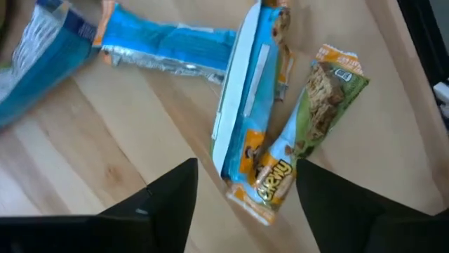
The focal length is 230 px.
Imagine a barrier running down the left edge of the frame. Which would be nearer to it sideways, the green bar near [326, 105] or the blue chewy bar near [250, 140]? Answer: the blue chewy bar
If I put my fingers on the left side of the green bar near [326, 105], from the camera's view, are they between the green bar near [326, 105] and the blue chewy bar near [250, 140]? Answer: yes
